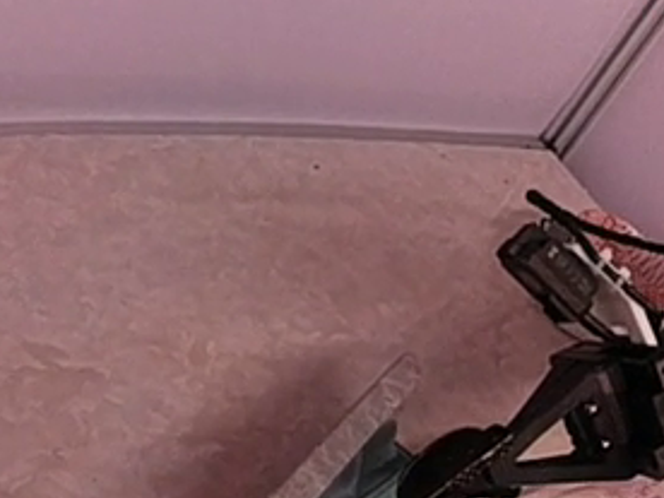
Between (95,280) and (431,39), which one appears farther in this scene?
(431,39)

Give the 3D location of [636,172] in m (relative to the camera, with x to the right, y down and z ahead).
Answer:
(0.365, -0.097, 0.981)

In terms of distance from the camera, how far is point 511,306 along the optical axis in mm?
713

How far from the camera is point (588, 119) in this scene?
40.32 inches

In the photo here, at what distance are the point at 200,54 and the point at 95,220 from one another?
0.620 feet

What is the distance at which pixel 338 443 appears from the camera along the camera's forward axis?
40.7 cm

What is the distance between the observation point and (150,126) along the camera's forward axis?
698 mm

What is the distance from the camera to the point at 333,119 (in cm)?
82.3

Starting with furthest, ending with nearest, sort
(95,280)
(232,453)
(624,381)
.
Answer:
(95,280) → (232,453) → (624,381)

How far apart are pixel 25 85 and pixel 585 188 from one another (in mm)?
664

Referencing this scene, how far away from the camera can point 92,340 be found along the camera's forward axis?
496 mm

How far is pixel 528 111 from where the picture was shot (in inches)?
39.00

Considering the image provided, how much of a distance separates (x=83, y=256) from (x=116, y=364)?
8.9 cm

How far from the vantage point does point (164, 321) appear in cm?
53.4

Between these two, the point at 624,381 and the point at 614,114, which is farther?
the point at 614,114

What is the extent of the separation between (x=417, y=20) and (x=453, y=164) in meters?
0.153

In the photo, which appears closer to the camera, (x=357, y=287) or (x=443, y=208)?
(x=357, y=287)

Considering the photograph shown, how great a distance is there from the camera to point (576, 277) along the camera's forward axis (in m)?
0.426

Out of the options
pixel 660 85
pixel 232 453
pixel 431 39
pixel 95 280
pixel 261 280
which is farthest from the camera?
pixel 660 85

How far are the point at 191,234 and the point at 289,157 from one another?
157 millimetres

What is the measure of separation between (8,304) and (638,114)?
771mm

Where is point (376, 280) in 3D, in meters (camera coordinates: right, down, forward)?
(0.034, 0.024, 0.659)

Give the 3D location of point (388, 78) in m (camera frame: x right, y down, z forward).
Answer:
(0.054, -0.167, 0.822)
